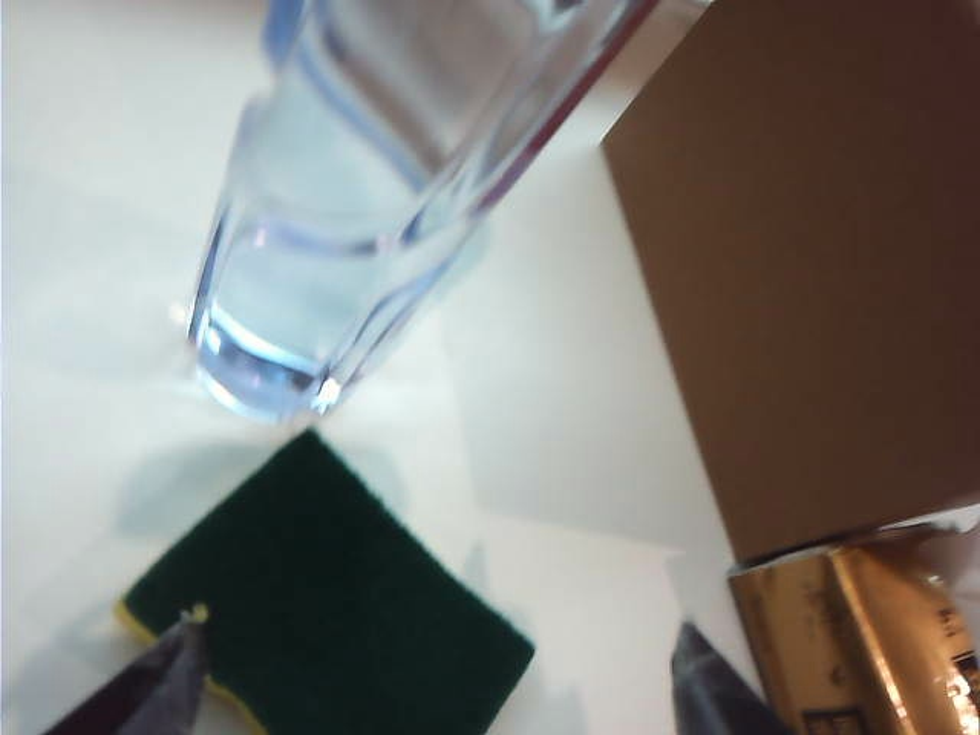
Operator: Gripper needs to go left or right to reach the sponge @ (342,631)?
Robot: left
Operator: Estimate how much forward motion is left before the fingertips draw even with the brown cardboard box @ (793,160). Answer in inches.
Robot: approx. 8.7 inches
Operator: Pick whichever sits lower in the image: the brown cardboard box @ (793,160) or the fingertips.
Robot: the fingertips
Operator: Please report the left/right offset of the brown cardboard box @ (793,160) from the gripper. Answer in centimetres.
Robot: right 12.3 centimetres
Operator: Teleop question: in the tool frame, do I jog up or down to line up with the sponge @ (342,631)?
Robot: down
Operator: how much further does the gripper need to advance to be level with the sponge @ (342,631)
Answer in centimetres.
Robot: approx. 7.1 centimetres
